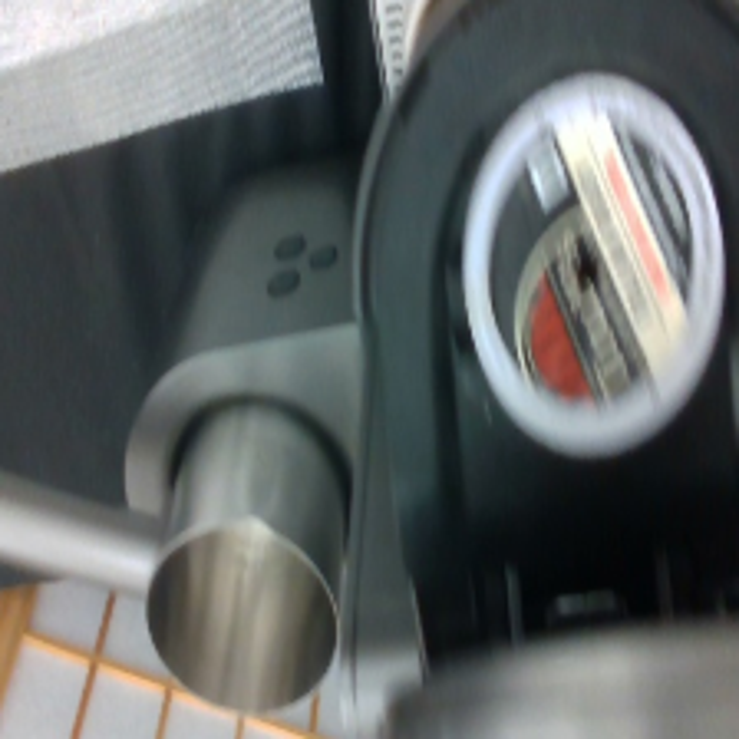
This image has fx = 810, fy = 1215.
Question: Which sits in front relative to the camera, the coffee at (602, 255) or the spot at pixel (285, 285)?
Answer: The coffee at (602, 255)

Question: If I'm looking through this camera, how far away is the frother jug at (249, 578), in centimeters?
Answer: Approx. 41.5 cm

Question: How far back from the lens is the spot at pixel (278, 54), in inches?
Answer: Approx. 17.9 in

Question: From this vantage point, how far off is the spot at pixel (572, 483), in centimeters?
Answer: Approx. 18.6 cm

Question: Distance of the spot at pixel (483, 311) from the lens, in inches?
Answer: Approx. 6.8 in

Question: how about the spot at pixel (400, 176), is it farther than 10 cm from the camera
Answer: Yes

